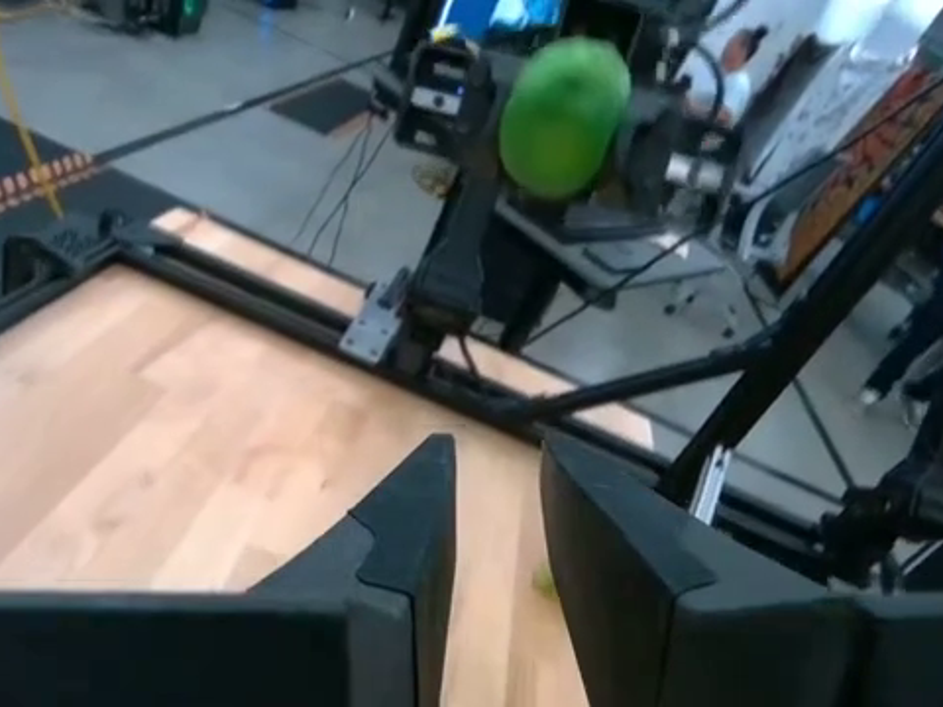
Q: Would you say the lime is wider than 2.6 centimetres?
A: yes
Q: what is distance of the lime to the camera
No need to be exact.
A: 24 centimetres
